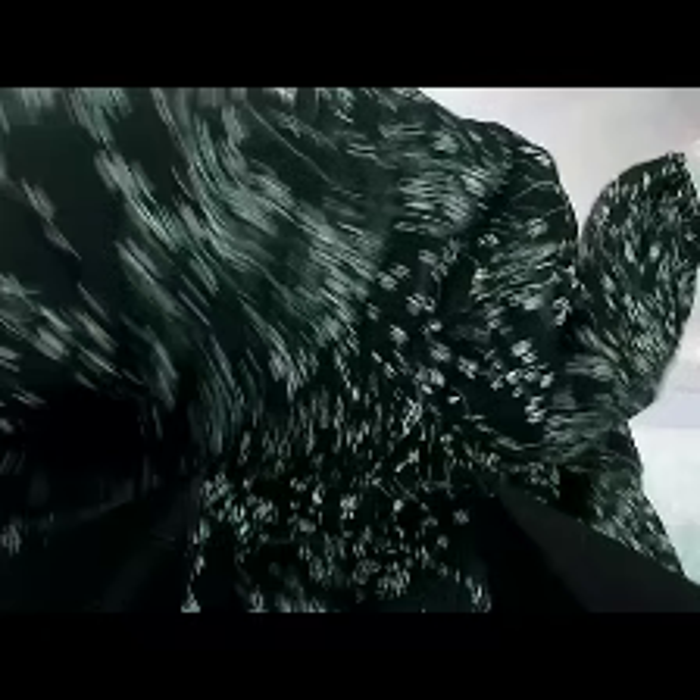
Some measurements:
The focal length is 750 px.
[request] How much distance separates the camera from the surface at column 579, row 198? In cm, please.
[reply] 56.1 centimetres
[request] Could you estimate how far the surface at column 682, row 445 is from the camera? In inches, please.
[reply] 26.0 inches
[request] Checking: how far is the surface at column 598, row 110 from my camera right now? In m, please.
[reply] 0.589 metres
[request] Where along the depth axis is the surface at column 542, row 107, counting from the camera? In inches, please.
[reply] 21.3 inches
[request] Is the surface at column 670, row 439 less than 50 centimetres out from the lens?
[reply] no
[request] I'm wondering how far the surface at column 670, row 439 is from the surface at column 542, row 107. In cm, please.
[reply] 30.5 centimetres
